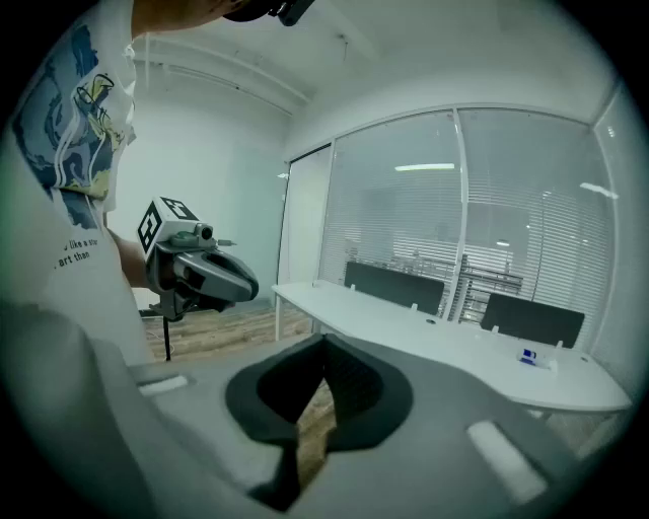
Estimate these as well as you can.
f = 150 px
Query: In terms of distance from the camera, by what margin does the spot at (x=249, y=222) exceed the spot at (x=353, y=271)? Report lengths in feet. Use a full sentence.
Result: Subtracting the depth of the spot at (x=353, y=271) from that of the spot at (x=249, y=222) gives 2.1ft.
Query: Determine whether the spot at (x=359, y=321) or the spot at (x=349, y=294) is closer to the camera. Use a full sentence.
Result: In this photo, of the spot at (x=359, y=321) and the spot at (x=349, y=294), the one closer to the camera is the spot at (x=359, y=321).
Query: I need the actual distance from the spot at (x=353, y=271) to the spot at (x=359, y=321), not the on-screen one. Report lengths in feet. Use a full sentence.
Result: Measured point to point, the spot at (x=353, y=271) and the spot at (x=359, y=321) are 1.9ft apart.
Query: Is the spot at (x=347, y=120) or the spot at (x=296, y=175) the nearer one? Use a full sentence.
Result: Of the spot at (x=347, y=120) and the spot at (x=296, y=175), the lower depth value goes to the spot at (x=347, y=120).
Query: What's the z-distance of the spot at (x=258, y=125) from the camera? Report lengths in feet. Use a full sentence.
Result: The camera sees the spot at (x=258, y=125) at a depth of 5.8ft.
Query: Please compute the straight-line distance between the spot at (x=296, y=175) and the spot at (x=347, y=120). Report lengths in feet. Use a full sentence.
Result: The direct distance between the spot at (x=296, y=175) and the spot at (x=347, y=120) works out to 3.3ft.
